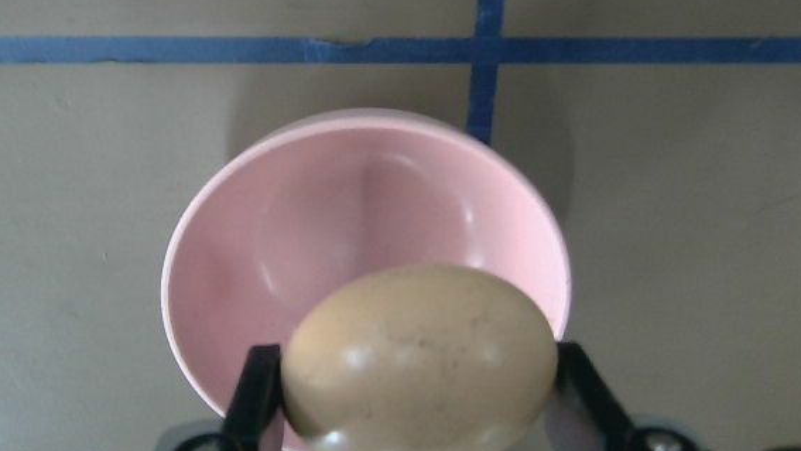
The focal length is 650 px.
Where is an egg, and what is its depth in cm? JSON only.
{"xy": [418, 372], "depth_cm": 13.5}
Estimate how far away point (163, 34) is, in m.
0.231
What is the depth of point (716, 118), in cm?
24.7
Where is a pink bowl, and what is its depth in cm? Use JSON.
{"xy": [352, 192], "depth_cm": 24.5}
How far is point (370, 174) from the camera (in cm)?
24.1
